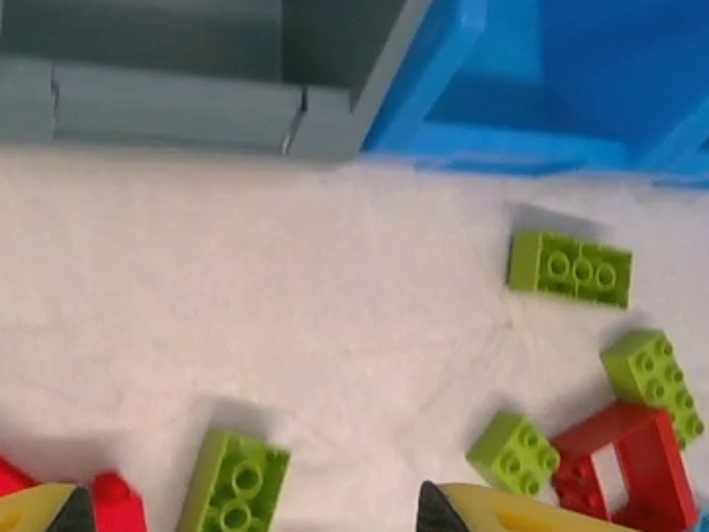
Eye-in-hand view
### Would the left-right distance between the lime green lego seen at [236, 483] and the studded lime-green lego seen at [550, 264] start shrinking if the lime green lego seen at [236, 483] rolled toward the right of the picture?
Yes.

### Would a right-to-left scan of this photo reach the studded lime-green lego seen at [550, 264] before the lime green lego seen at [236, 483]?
Yes.

